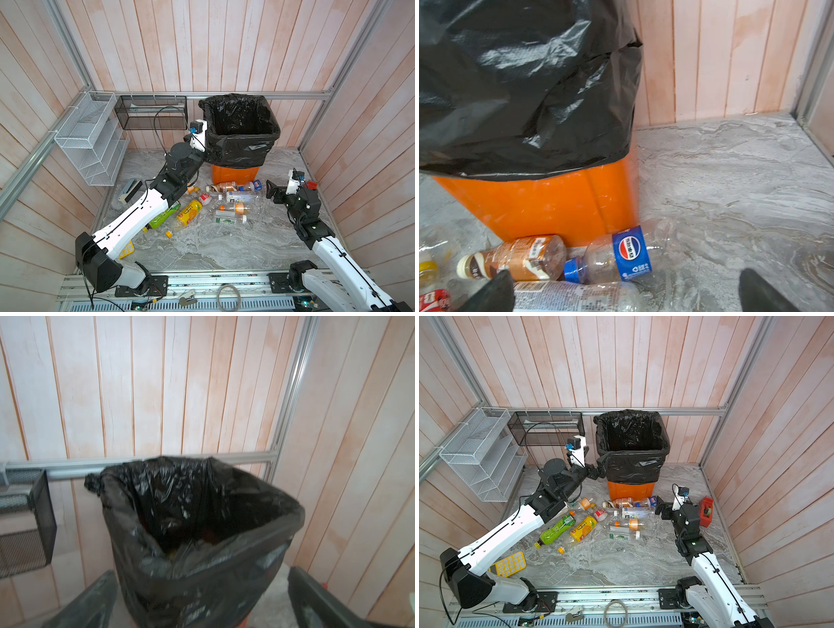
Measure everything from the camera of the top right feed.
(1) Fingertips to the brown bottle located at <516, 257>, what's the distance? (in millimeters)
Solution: 262 mm.
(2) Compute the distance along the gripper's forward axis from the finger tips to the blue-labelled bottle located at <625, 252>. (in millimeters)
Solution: 139 mm.
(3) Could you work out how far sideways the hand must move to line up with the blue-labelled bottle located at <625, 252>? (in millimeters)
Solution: 3 mm to the right.
